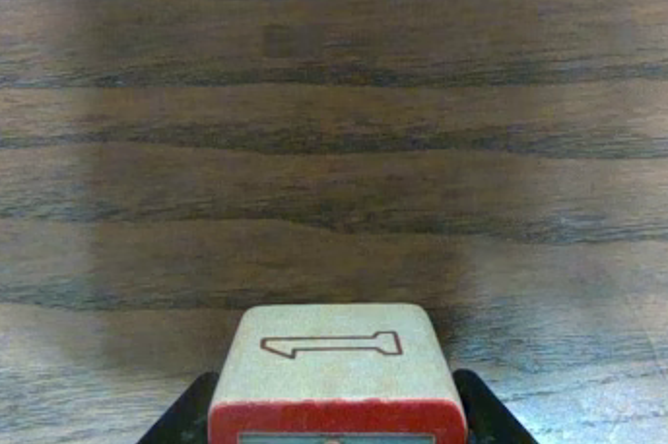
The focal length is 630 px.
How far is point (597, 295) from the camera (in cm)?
9.9
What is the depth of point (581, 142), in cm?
9.4
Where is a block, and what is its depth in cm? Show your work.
Location: (334, 412)
Endpoints: (208, 420), (465, 420)
Apparent span = 465 - 208 = 257 px
Real span ~ 2.9 cm
Distance = focal length * real span / apparent span = 630 * 2.9 / 257 = 7.1 cm
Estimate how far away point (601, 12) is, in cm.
9.1
